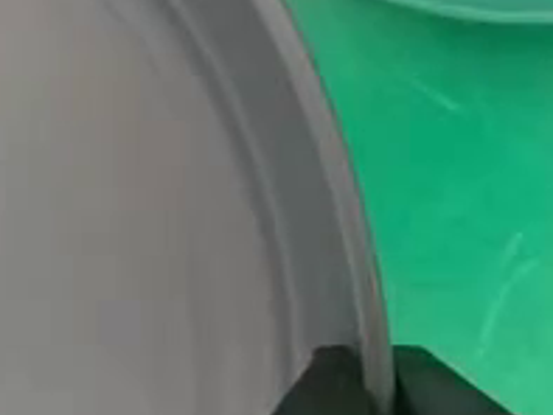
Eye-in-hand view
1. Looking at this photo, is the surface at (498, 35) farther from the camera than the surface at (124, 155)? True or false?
true
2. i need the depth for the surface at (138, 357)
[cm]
14 cm
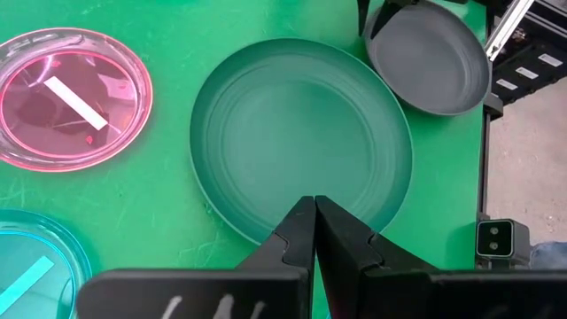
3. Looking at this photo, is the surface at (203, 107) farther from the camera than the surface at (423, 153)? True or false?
false
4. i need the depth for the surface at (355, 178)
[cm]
35 cm
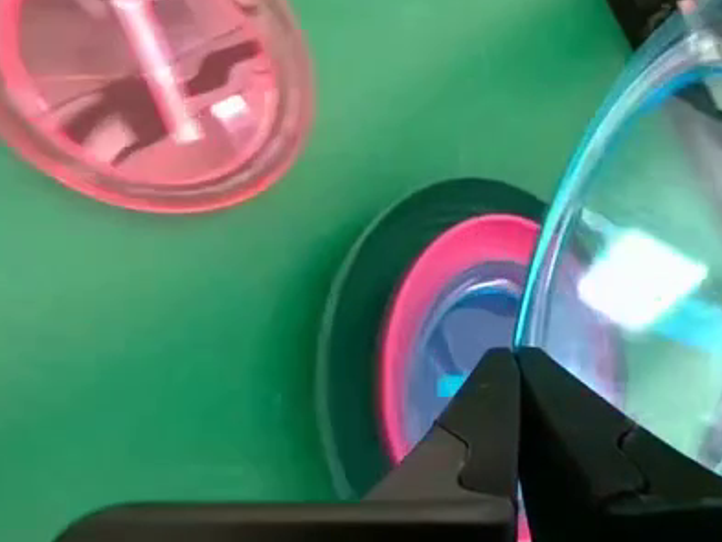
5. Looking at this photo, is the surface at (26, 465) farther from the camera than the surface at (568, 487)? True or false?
true
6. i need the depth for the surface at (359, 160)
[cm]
38 cm
